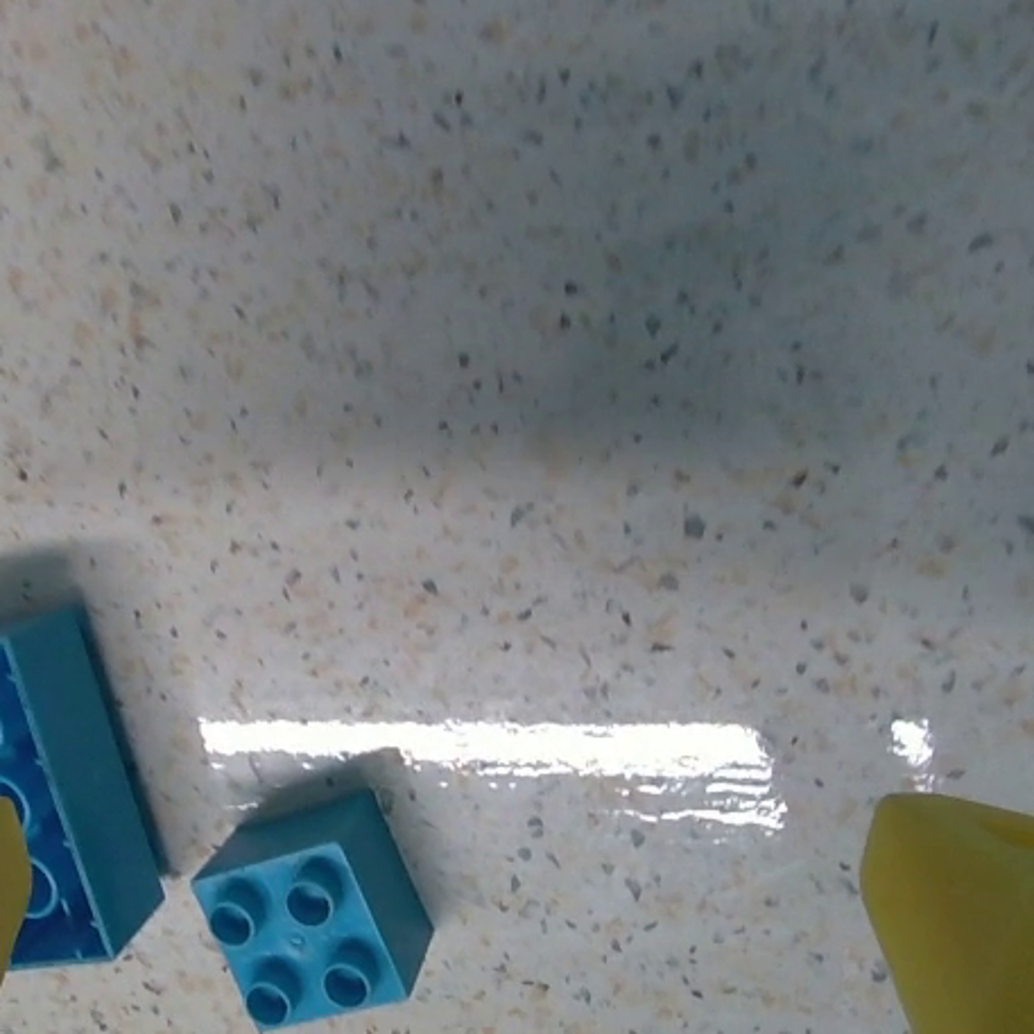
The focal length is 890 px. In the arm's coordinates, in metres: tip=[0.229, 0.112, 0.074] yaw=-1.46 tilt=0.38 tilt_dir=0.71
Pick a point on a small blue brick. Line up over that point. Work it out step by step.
Small blue brick: pixel (315, 906)
Going straight down, the gripper lands at: (522, 652)
Offset right in the picture ≈ -0.034 m
Offset up in the picture ≈ -0.044 m
Picture right, in the arm's axes = (cos(yaw), sin(yaw)) = (cos(-1.46), sin(-1.46)) = (0.111, -0.994)
Picture up, in the arm's axes = (-sin(yaw), cos(yaw)) = (0.994, 0.111)
Move = offset right · picture right + offset up · picture up = -0.034 · (0.111, -0.994) + (-0.044) · (0.994, 0.111) = (-0.048, 0.029) m
Target = tip + move = (0.229, 0.112) + (-0.048, 0.029) = (0.181, 0.141) m
Length of the move = √((-0.048)² + 0.029²) = 0.056 m
Lined up before the move (within 0.02 m)? 0.056 ≥ 0.02, so no
